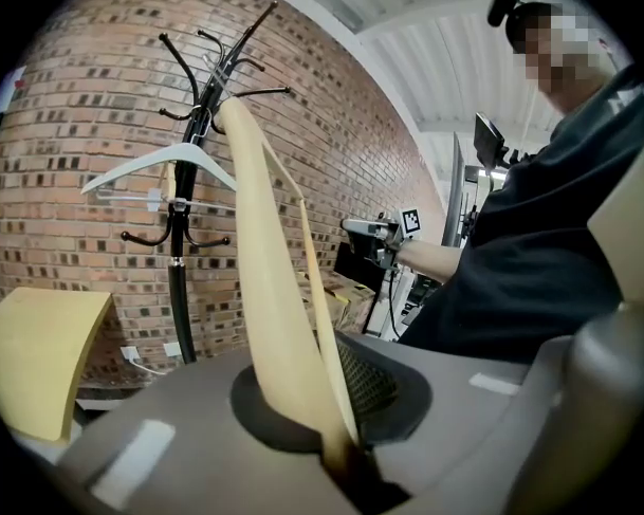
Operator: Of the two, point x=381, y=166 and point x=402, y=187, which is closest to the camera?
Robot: point x=381, y=166
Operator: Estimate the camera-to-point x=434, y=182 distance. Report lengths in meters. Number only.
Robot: 2.6
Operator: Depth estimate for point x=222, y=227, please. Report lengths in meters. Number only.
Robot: 0.6
